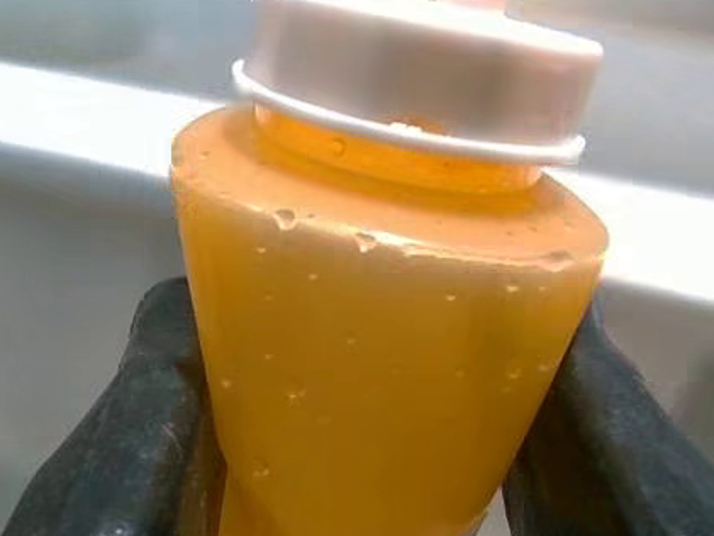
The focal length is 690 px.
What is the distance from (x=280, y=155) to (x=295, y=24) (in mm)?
12

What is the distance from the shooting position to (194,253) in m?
0.065

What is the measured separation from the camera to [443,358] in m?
0.061

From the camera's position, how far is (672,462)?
0.061 meters

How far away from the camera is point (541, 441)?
2.92 inches

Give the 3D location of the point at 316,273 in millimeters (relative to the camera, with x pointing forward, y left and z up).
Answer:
(58, 4, -1)

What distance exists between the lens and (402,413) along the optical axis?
0.064 meters

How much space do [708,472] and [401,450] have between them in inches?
1.07

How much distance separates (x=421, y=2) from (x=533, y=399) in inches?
1.57

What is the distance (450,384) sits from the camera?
0.206 feet

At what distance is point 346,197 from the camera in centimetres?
6.0

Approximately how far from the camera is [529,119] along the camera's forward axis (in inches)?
2.50

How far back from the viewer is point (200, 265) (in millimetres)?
64

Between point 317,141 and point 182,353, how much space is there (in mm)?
25

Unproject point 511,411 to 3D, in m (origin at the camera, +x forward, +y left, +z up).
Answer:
(0.069, -0.015, -0.014)

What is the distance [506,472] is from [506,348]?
2.4 cm

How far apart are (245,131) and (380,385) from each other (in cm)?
2.9

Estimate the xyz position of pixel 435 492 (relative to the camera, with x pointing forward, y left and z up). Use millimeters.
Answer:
(72, -8, -24)
